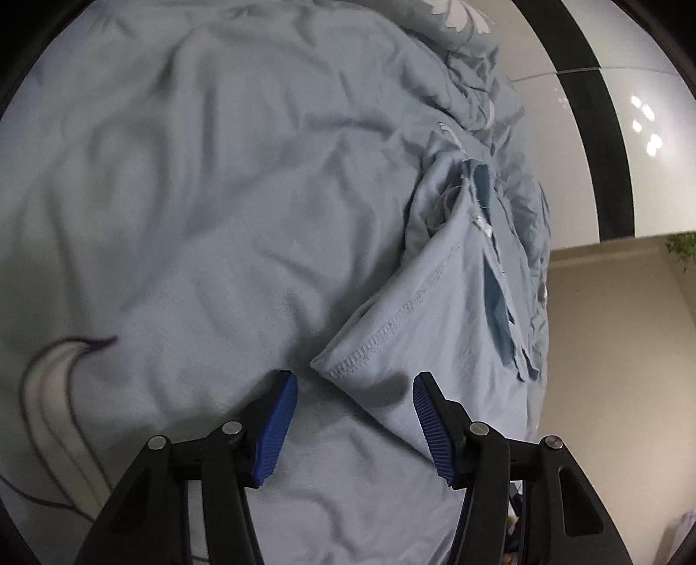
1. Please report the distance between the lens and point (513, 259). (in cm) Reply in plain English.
Point (513, 259) appears at a camera distance of 50 cm.
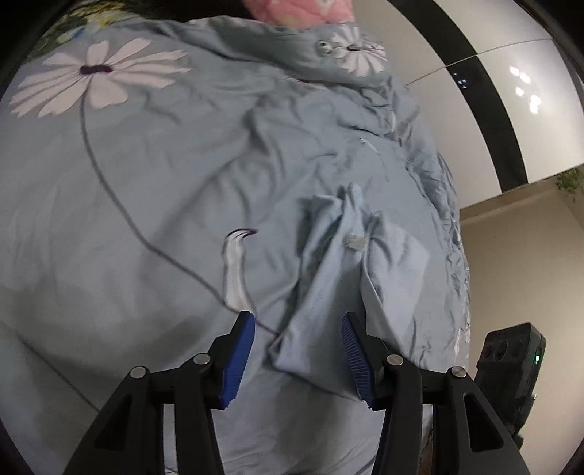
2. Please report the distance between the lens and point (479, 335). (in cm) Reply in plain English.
Point (479, 335) appears at a camera distance of 153 cm.
